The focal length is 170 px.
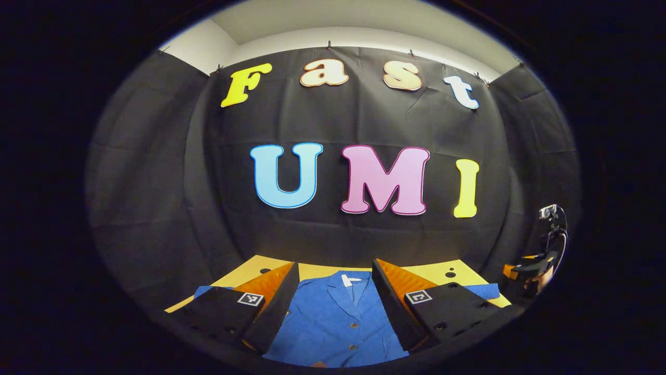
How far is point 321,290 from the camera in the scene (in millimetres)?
552

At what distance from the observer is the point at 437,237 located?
64.9 cm

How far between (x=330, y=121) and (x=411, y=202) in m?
0.524

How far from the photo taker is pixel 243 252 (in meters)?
0.844

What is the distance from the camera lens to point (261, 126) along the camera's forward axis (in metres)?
0.690

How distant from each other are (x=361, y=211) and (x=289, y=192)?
12.72 inches

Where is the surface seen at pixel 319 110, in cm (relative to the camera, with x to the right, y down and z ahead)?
(-5.9, -41.8, 65.8)

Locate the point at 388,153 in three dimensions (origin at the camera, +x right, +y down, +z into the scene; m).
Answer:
(0.226, -0.184, 0.634)

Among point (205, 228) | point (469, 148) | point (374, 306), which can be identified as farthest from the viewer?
point (205, 228)

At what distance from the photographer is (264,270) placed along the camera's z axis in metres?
0.669

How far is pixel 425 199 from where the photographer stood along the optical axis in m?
0.634

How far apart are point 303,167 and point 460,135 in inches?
29.82

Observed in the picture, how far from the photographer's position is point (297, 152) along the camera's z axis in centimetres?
68.9

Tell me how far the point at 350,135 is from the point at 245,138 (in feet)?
1.679

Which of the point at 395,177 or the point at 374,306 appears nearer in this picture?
the point at 374,306

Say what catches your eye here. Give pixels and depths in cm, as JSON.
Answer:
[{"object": "collar", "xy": [350, 286], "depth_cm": 58.1}]

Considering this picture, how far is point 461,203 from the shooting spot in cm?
60.6

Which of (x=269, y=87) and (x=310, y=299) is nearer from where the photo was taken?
(x=310, y=299)
